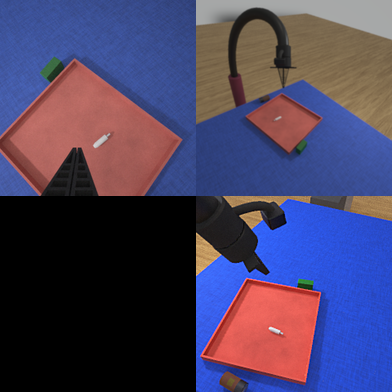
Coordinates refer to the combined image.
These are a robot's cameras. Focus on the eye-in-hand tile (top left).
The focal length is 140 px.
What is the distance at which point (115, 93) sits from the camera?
0.344m

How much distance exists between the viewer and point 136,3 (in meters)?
0.431

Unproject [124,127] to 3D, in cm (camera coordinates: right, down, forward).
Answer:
(6.2, 6.9, 33.3)

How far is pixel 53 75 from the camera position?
0.349 meters

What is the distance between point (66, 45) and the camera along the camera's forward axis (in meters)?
0.393

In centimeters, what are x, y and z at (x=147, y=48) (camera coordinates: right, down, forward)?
(13.4, -13.6, 39.2)

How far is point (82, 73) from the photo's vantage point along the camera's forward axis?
368mm

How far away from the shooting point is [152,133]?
0.331 meters

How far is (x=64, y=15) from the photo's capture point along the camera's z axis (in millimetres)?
420

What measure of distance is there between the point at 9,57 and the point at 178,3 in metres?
0.523

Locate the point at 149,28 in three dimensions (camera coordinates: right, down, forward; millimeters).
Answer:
(147, -199, 409)

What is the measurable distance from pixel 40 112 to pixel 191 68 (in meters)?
0.403

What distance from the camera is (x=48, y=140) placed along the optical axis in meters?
0.322

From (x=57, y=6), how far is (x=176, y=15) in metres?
0.357

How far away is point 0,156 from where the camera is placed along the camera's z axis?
0.314 meters
